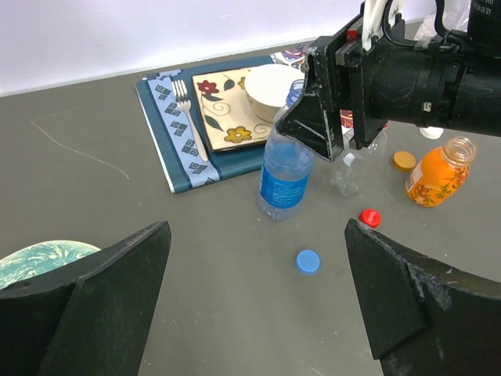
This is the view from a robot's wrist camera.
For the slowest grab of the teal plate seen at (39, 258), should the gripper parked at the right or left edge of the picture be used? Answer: right
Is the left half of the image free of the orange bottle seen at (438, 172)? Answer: yes
